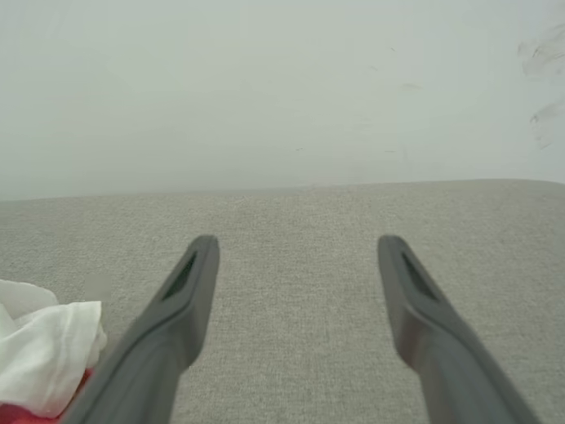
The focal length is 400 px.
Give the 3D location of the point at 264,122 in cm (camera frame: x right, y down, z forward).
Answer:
(-2.7, -13.7, 61.4)

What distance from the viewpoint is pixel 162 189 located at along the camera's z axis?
68.0cm

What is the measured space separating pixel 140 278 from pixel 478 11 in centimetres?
53.5

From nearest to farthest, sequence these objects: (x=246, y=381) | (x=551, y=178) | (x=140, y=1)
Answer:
1. (x=246, y=381)
2. (x=140, y=1)
3. (x=551, y=178)

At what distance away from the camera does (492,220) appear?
38.4 centimetres

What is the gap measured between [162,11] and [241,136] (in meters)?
0.198

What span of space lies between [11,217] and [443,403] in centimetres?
51.0

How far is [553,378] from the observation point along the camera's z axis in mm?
230

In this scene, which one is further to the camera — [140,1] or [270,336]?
[140,1]

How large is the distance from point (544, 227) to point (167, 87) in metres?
0.513

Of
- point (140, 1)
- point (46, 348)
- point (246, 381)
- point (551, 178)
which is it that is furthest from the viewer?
point (551, 178)

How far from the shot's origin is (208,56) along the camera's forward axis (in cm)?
57.1

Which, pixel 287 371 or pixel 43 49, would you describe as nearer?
pixel 287 371

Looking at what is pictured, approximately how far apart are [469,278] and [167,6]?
50.2 cm

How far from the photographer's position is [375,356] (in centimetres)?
24.8

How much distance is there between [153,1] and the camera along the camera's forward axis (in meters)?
0.539

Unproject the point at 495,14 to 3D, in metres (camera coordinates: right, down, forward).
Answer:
(0.285, -0.265, 0.529)

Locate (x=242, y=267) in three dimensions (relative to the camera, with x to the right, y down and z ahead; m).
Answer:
(-0.034, 0.046, 0.329)

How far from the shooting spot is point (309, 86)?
0.585m

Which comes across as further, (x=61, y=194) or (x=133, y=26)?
(x=61, y=194)

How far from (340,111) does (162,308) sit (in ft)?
1.830

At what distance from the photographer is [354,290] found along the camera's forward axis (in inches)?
11.80

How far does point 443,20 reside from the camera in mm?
536
